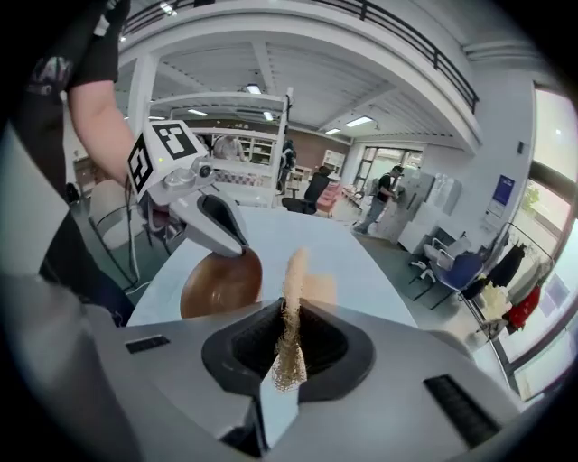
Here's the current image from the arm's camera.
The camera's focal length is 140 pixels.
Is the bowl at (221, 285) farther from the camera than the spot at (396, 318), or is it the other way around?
the spot at (396, 318)
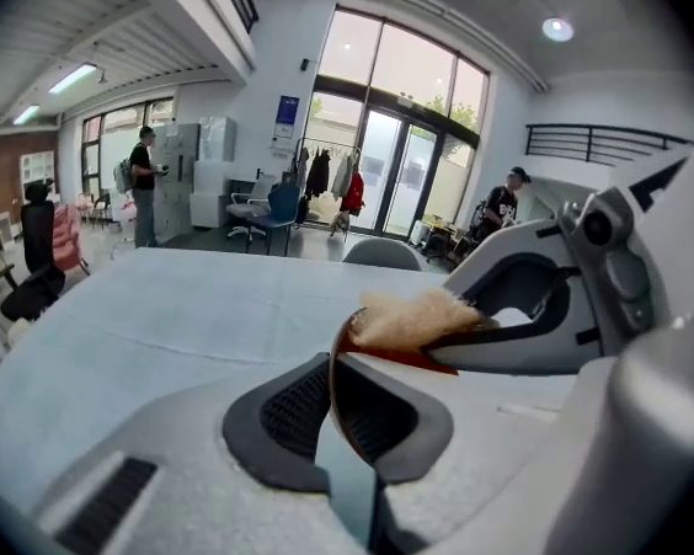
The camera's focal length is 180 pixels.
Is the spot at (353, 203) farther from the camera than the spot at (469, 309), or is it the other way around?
the spot at (353, 203)
